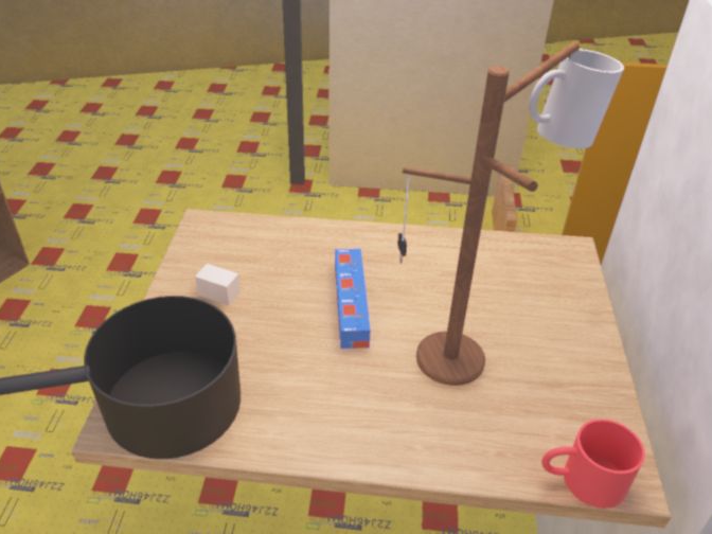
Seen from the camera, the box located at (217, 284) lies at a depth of one thousand one hundred nine millimetres.
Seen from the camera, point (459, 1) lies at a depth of two thousand three hundred eight millimetres.
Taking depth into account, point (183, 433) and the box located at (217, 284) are two hundred ninety-seven millimetres apart.
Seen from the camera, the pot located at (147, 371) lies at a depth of one thousand thirteen millimetres.
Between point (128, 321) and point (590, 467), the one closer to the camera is point (590, 467).
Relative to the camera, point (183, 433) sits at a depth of eight hundred seventy-seven millimetres.
